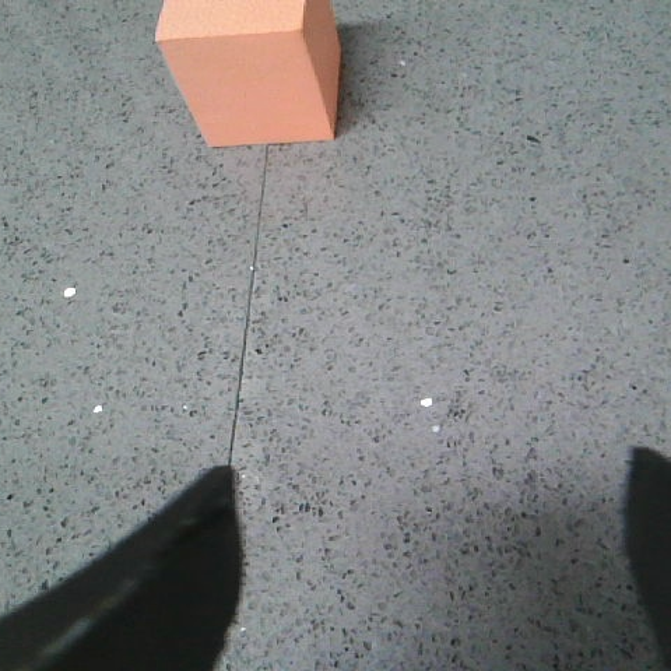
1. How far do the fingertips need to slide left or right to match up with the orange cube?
The TCP must translate sideways to align with the orange cube, by 7.4 cm to the left.
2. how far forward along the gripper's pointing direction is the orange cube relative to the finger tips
The forward offset of the orange cube from the gripper's fingertips along the gripper's axis is 20.5 cm.
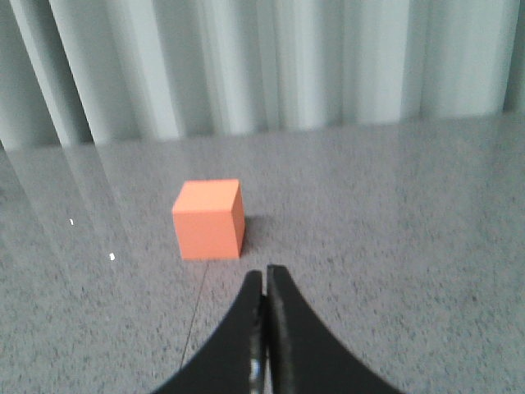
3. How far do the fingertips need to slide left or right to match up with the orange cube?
The TCP must translate sideways to align with the orange cube, by 5.5 cm to the left.
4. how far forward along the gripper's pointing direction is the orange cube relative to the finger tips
The forward offset of the orange cube from the gripper's fingertips along the gripper's axis is 26.1 cm.
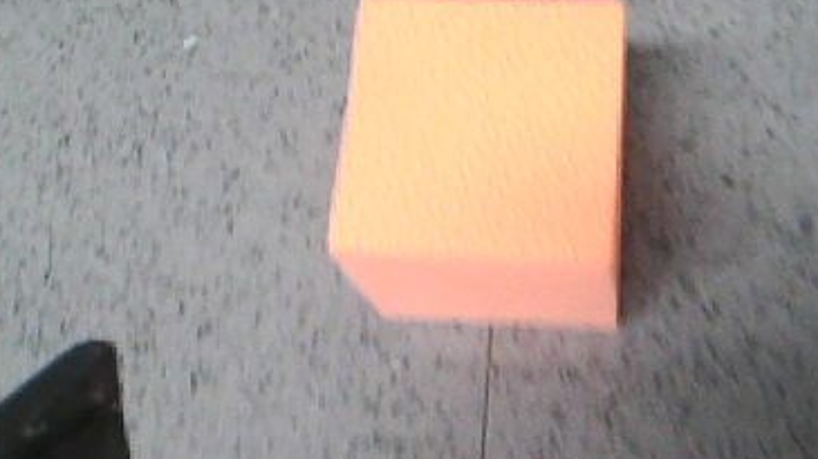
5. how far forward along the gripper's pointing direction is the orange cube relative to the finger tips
The forward offset of the orange cube from the gripper's fingertips along the gripper's axis is 11.5 cm.
